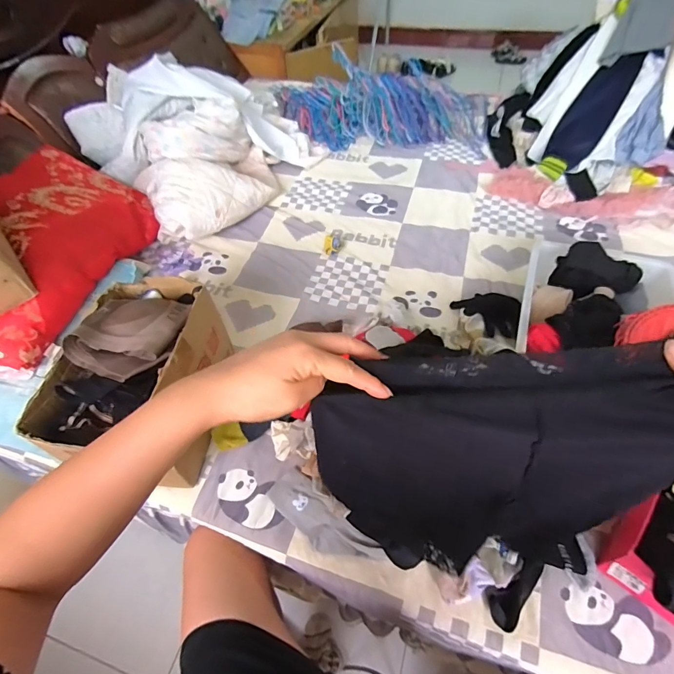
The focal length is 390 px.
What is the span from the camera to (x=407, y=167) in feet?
4.183

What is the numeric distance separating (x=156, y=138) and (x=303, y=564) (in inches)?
41.62

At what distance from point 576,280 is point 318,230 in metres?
0.647

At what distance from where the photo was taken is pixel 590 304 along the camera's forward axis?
0.703 metres

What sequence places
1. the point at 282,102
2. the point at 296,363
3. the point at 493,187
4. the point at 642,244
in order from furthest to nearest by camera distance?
the point at 282,102
the point at 493,187
the point at 642,244
the point at 296,363

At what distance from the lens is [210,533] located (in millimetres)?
674

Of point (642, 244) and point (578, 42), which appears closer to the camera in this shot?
point (642, 244)

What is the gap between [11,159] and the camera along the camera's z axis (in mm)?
1058

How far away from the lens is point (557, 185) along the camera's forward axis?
108.4 centimetres

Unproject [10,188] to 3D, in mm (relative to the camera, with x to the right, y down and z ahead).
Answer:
(-788, -359, 945)

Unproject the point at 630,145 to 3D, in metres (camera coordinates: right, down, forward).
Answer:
(0.779, -0.510, 1.038)

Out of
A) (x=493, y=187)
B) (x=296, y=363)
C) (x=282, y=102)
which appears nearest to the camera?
(x=296, y=363)

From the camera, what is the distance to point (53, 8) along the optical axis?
1185 mm

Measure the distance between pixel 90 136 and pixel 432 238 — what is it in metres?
1.040

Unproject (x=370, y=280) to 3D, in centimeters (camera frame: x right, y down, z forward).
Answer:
(8.5, -14.3, 99.0)

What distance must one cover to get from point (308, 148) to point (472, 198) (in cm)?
56.3

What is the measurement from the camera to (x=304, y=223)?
3.677 feet

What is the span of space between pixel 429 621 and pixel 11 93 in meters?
1.569

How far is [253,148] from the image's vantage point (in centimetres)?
123.1

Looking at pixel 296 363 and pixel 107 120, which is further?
pixel 107 120

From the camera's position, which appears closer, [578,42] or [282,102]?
[578,42]

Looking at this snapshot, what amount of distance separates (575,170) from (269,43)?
1.416 metres

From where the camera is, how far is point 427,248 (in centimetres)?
102.7
